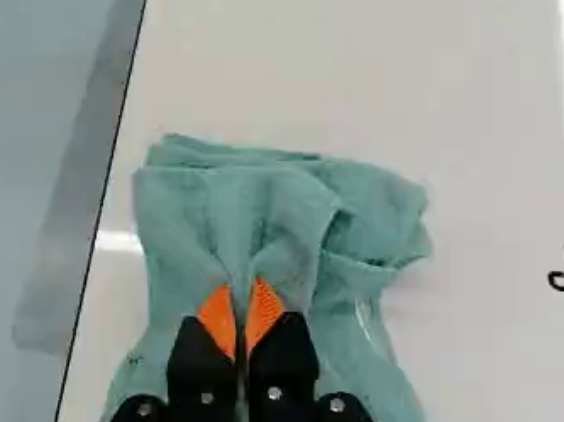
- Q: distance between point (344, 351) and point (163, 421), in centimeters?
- around 9.1 centimeters
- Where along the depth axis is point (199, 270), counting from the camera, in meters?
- around 0.188 meters
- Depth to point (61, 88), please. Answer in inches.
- around 47.9 inches
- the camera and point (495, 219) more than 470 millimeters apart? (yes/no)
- no
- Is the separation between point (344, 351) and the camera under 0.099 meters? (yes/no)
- no
